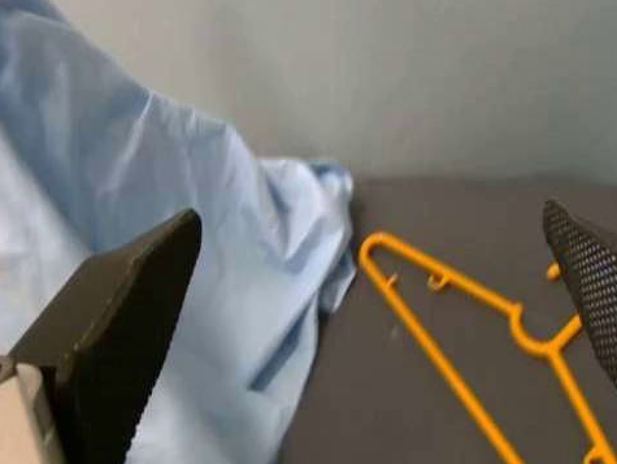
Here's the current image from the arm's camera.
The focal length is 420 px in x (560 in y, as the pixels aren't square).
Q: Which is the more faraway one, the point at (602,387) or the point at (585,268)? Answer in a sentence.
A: From the camera's viewpoint, the farther of the point at (602,387) and the point at (585,268) is the point at (602,387).
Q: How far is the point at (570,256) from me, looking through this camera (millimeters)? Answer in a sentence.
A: The range from the camera to the point at (570,256) is 104 mm.
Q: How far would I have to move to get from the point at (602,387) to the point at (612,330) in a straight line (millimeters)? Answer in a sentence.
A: The point at (602,387) and the point at (612,330) are 402 mm apart.
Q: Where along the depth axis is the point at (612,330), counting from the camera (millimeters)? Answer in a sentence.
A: The camera is separated from the point at (612,330) by 89 mm.
